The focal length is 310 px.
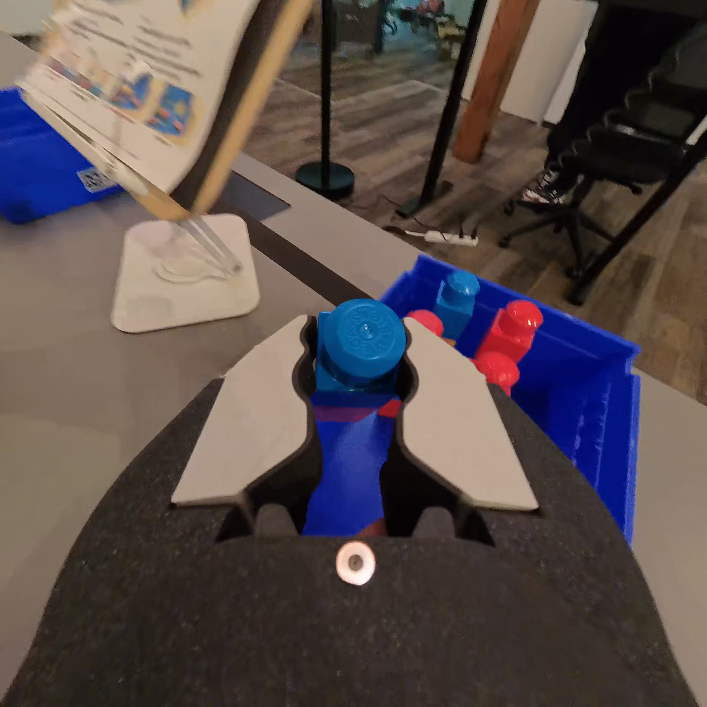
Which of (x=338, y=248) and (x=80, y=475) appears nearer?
(x=80, y=475)

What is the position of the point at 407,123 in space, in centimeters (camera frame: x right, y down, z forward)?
(49.0, -207.4, 278.5)

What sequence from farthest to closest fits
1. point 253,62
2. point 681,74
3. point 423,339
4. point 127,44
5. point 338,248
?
point 681,74 → point 338,248 → point 127,44 → point 253,62 → point 423,339

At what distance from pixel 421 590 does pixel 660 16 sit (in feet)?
6.159

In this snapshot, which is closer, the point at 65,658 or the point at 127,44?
the point at 65,658

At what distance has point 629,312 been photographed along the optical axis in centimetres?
153.1

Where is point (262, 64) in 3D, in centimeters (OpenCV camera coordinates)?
(-5.8, -18.5, 19.8)

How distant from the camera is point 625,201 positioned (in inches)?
87.13

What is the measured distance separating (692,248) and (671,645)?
8.701 feet

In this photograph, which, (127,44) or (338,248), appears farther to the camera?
(338,248)

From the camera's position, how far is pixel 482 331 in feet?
1.107

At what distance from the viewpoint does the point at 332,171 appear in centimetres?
199.5

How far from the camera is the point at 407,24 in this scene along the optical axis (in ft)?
15.109

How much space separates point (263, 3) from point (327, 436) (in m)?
0.323

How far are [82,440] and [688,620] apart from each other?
20.51 inches

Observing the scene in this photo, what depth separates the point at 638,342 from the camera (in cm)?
141.9

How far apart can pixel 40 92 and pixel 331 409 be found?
0.422 meters

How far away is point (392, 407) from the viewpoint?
0.309 m

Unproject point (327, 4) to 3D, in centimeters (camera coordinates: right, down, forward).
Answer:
(-11.6, -154.8, 136.3)

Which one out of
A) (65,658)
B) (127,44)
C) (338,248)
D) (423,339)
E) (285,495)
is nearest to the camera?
(65,658)

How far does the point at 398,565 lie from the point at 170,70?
1.110 feet

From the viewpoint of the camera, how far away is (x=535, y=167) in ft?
8.013

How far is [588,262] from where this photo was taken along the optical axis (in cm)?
172.3
